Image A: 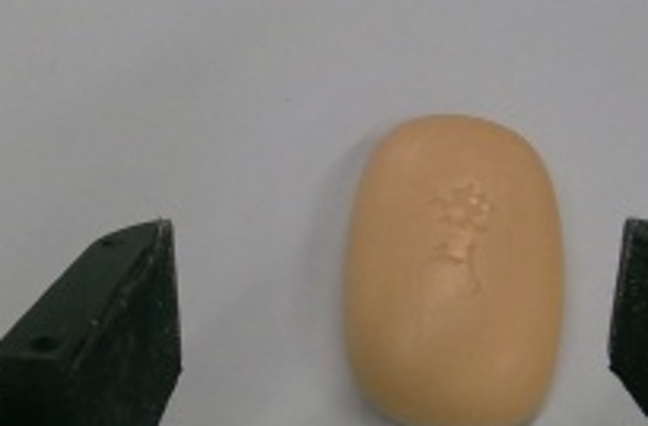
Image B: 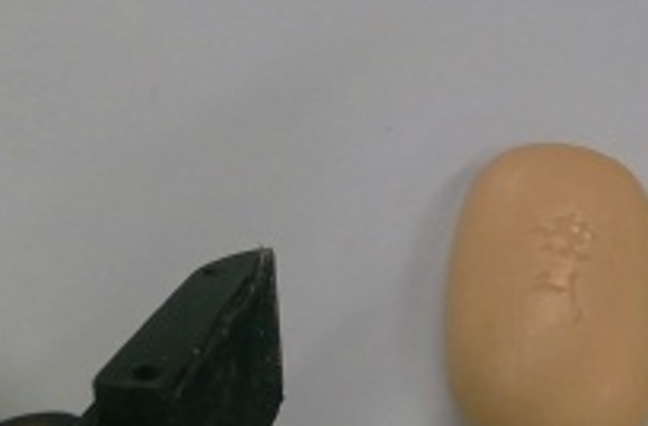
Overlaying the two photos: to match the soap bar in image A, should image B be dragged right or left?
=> left
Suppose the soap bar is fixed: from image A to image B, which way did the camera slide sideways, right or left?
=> left
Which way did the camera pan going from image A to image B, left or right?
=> left
